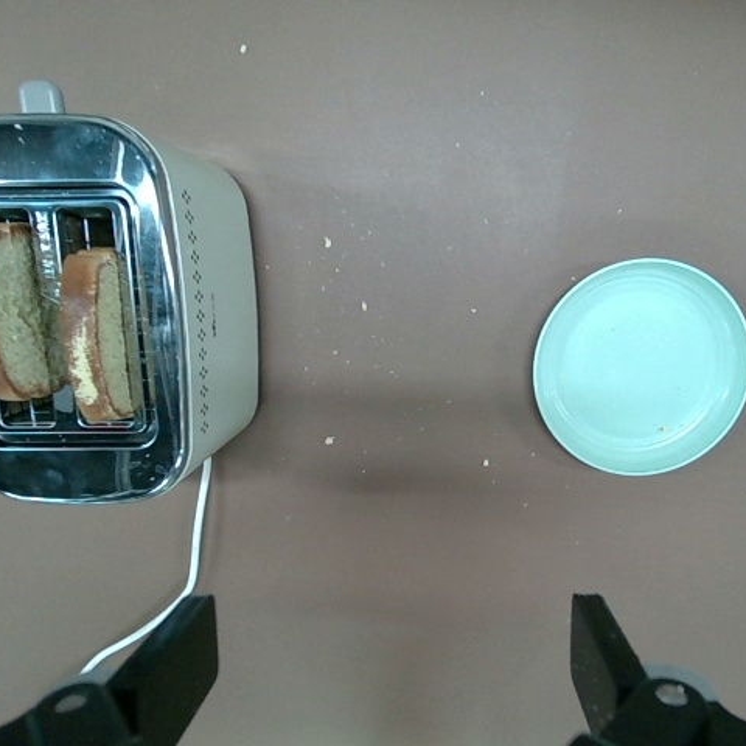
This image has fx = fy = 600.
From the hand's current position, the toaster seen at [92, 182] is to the left.
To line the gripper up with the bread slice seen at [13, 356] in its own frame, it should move 23 centimeters to the left and 6 centimeters up.
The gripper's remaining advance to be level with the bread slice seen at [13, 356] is 19 centimeters.
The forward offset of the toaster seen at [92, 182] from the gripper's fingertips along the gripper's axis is 21 centimeters.
